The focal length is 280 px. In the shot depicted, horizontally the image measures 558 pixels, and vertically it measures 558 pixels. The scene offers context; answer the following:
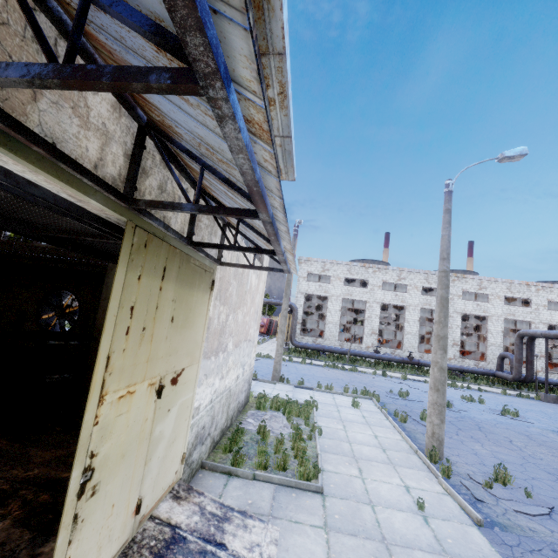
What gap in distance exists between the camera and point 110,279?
9.15 metres

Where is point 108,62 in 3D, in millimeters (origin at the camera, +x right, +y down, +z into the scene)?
(-1316, -1673, 2154)

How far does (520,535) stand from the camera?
5398mm

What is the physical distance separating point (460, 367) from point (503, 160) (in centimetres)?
2381

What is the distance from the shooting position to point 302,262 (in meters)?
34.7

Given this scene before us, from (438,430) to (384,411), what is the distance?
3.99m

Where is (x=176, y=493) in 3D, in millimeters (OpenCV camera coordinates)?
(-1720, 3608, 4684)

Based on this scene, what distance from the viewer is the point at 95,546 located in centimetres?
295

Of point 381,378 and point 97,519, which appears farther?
point 381,378

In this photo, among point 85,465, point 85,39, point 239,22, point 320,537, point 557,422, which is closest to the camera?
point 239,22

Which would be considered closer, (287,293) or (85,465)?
(85,465)

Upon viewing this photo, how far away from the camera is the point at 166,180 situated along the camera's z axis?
350 centimetres

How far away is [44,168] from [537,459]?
1443 centimetres

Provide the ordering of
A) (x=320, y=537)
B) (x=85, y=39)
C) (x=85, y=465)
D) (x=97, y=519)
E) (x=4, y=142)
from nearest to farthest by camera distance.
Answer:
1. (x=4, y=142)
2. (x=85, y=39)
3. (x=85, y=465)
4. (x=97, y=519)
5. (x=320, y=537)

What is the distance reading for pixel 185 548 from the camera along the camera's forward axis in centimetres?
379

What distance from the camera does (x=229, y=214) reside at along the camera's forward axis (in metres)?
2.60

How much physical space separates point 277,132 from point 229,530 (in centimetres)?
1073

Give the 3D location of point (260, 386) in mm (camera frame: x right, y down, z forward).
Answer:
(-942, 5409, 14016)

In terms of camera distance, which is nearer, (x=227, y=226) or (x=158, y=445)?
(x=158, y=445)

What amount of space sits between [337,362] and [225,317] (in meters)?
23.3

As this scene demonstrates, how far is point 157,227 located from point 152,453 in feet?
10.3

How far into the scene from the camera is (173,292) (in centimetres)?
399

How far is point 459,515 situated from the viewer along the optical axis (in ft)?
18.9
